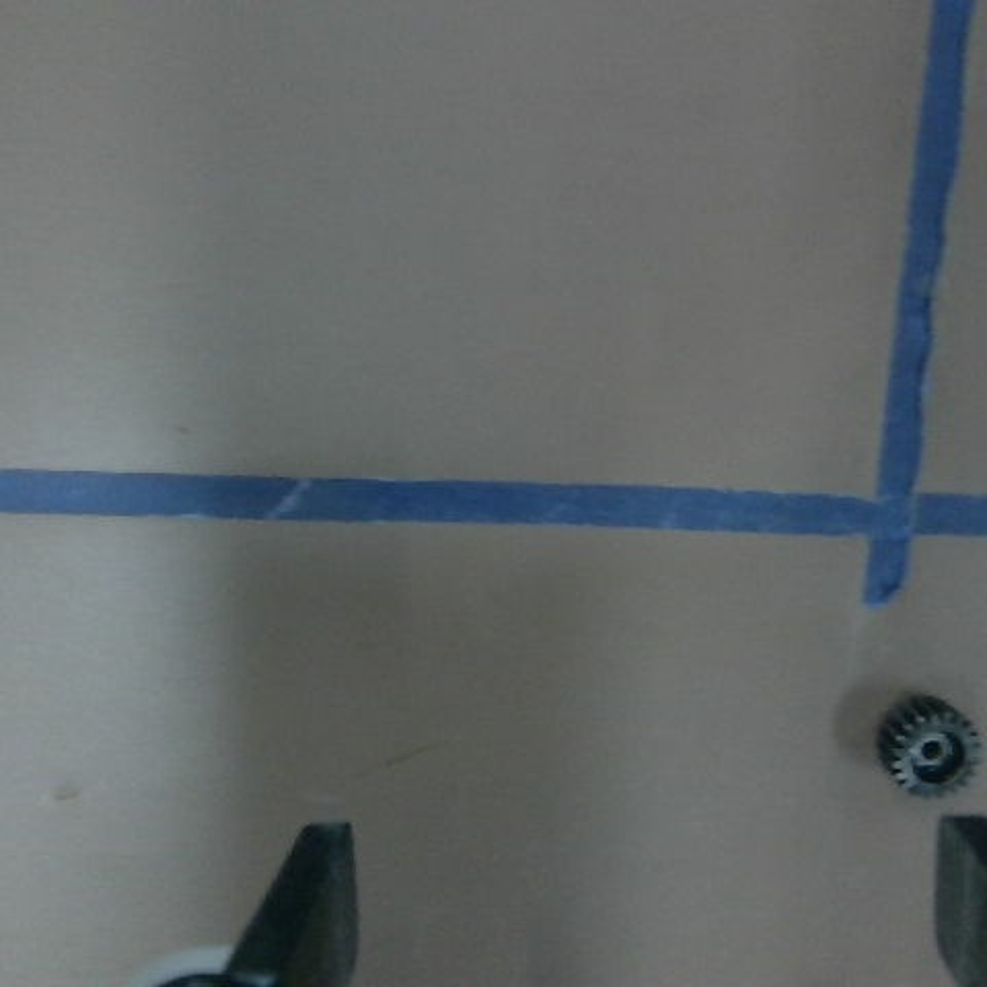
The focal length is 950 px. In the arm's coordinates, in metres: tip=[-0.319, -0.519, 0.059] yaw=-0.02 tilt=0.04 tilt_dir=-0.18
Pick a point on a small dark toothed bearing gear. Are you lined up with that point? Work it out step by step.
Small dark toothed bearing gear: pixel (932, 749)
Going straight down, the gripper lands at: (608, 703)
Offset right in the picture ≈ 0.077 m
Offset up in the picture ≈ -0.012 m
Picture right, in the arm's axes = (cos(yaw), sin(yaw)) = (cos(-0.02), sin(-0.02)) = (1.000, -0.020)
Picture up, in the arm's axes = (-sin(yaw), cos(yaw)) = (0.020, 1.000)
Move = offset right × picture right + offset up × picture up = 0.077 × (1.000, -0.020) + (-0.012) × (0.020, 1.000) = (0.077, -0.014) m
Target = tip + move = (-0.319, -0.519) + (0.077, -0.014) = (-0.242, -0.533) m
Distance to move = √(0.077² + (-0.014)²) = 0.078 m
Lined up (within 0.02 m)? 0.078 ≥ 0.02, so no
